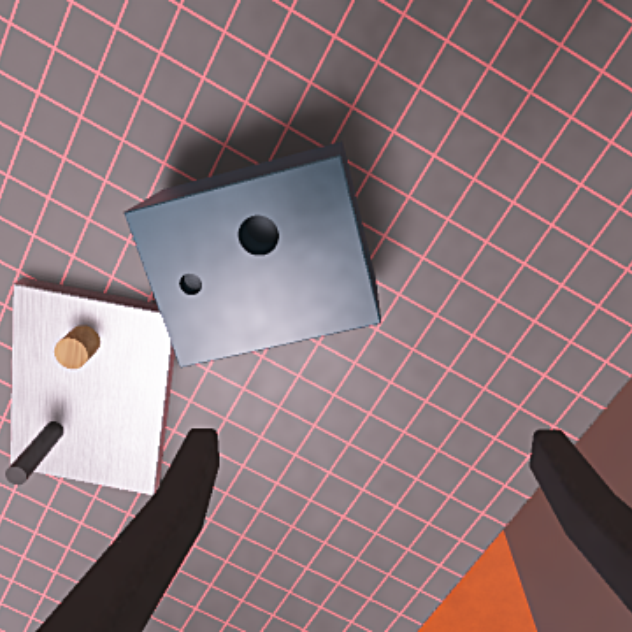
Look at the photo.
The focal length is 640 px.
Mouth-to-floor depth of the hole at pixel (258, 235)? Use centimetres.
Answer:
1.6
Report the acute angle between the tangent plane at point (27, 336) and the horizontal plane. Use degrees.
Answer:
0
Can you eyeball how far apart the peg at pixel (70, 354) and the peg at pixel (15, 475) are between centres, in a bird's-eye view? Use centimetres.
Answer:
4.5
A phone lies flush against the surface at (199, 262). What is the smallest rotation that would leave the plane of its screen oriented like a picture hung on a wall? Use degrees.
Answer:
90
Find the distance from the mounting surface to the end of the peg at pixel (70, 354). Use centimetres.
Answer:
1.3
